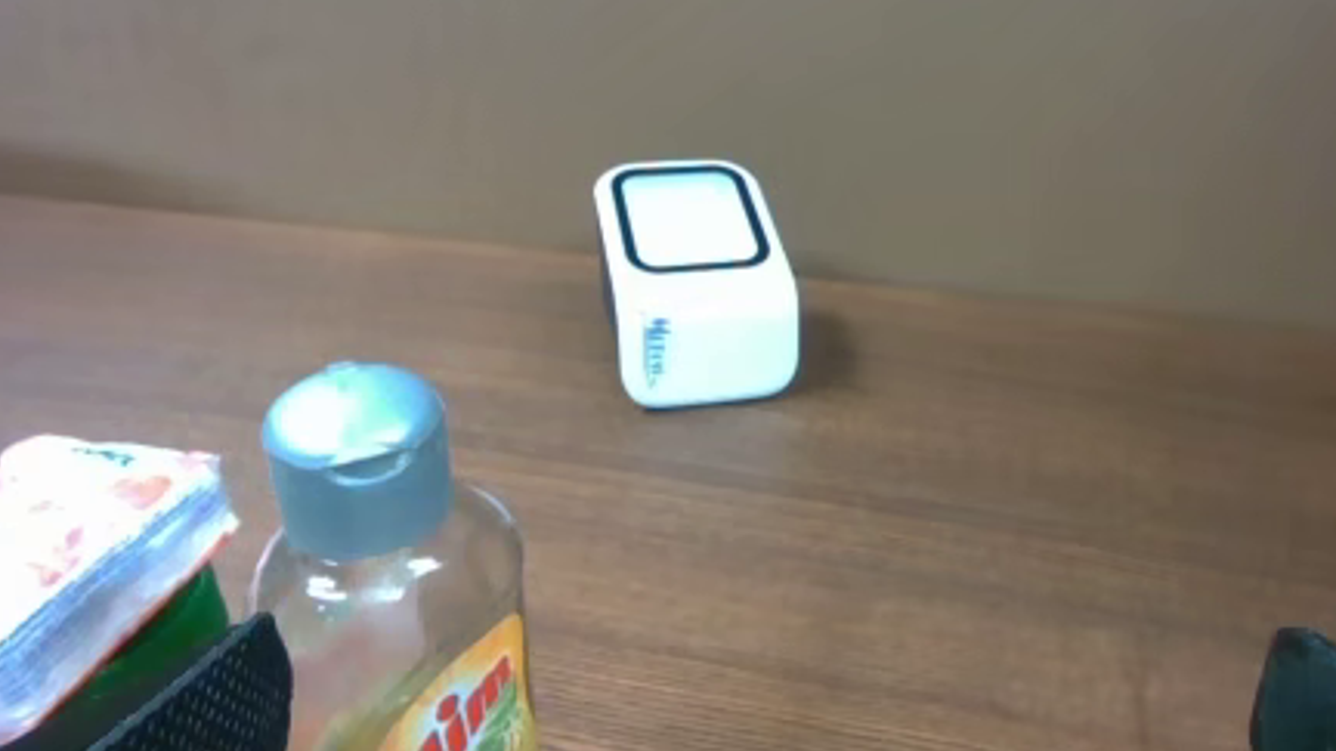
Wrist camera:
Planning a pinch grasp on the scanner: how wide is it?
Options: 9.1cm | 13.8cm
9.1cm
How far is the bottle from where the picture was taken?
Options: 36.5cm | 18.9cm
18.9cm
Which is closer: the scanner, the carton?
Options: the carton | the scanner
the carton
